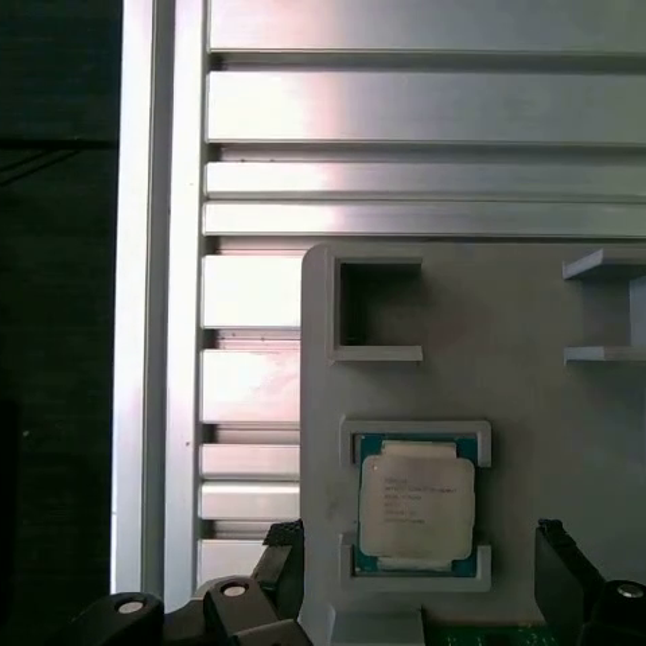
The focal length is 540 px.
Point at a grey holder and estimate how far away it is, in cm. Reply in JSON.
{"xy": [638, 290], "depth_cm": 21.1}
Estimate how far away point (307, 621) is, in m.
0.214
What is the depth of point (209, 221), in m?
0.228
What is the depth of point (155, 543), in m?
0.224
